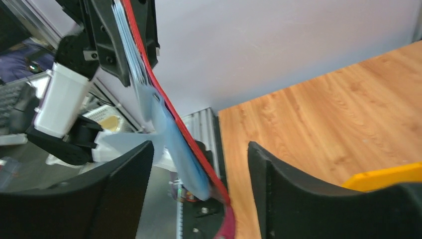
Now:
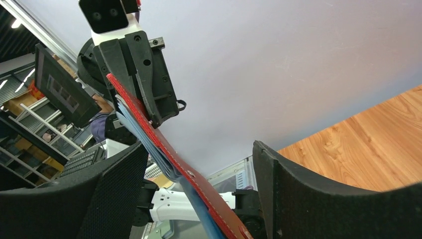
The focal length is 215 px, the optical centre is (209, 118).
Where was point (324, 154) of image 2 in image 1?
[261, 116]
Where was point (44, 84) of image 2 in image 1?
out of view
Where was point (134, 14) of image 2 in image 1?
out of view
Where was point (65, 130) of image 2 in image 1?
out of view
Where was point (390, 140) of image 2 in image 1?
[312, 110]
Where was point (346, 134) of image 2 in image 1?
[281, 101]
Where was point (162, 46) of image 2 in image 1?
out of view
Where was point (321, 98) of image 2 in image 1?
[267, 66]
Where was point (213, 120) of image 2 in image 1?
[164, 71]
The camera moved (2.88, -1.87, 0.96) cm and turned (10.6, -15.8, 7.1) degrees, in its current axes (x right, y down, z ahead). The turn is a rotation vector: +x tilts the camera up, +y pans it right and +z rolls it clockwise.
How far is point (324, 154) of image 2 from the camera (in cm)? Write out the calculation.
Same point in image 1: (261, 116)
Lens distortion: small
Corrected for the turn = (261, 116) rotated by (-10.6, 15.8, -7.1) degrees = (333, 147)
Parallax in x = 333 - 324 = 9 px, too small to triangulate
Depth ~ 60.9 cm
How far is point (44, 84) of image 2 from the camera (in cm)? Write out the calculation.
Same point in image 1: out of view, so can't triangulate
Depth ~ 65.9 cm
